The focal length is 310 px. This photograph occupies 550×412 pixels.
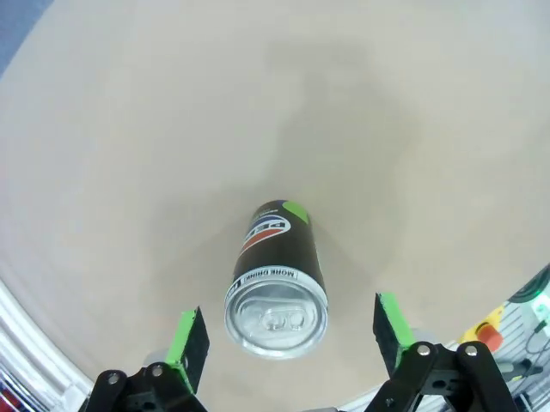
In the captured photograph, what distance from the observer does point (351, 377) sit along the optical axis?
0.343m

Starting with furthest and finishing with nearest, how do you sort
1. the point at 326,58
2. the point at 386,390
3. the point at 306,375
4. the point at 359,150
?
1. the point at 306,375
2. the point at 359,150
3. the point at 326,58
4. the point at 386,390

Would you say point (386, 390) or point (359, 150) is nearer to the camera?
point (386, 390)

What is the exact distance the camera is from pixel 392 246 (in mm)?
284

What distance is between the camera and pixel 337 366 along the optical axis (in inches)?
13.26

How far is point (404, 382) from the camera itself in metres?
0.081

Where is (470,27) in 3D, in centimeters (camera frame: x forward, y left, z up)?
(20.9, -17.5, 18.1)

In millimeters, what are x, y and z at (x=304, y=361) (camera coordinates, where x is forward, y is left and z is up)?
(334, -27, -162)

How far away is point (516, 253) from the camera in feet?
0.933

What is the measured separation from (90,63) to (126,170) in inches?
4.45

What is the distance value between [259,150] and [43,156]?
0.235 m

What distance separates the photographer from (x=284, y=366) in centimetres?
33.8

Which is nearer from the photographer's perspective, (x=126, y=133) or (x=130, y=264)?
(x=126, y=133)

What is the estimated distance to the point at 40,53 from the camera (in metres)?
0.220

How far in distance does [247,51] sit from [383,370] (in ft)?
1.228

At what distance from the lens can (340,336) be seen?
0.321 m

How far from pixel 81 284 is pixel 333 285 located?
28.7cm

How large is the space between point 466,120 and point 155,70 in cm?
28.1

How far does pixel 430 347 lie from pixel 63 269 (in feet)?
1.228

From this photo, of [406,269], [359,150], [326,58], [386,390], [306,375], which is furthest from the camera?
[306,375]

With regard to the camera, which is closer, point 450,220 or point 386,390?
point 386,390

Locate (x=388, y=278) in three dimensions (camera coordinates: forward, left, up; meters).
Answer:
(0.296, -0.108, -0.057)

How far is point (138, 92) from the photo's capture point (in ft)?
0.786
